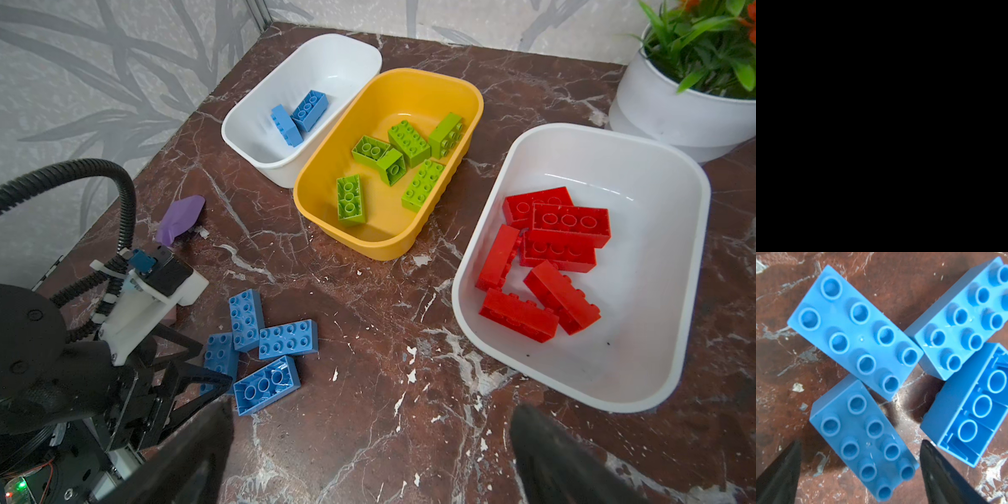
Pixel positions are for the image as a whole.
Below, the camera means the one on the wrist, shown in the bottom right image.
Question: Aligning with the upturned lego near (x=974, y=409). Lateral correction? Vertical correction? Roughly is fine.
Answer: right: 3 in, then up: 1 in

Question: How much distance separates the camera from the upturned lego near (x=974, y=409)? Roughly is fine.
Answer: 4 in

